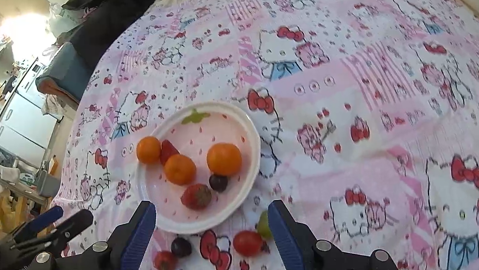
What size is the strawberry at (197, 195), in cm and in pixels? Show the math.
Physical size: about 3.5 cm
Opposite edges: (189, 208), (204, 185)
Size in the image = sqrt((204 - 189)^2 + (208 - 185)^2) = 27 px
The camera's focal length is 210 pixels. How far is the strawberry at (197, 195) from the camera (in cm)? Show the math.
Distance = focal length * physical size / size in the image = 210 * 3.5 / 27 = 27.2 cm
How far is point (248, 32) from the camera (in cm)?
38.0
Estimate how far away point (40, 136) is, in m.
2.023
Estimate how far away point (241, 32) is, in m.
0.392
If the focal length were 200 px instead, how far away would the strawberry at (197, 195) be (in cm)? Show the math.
Distance = focal length * physical size / size in the image = 200 * 3.5 / 27 = 25.9 cm
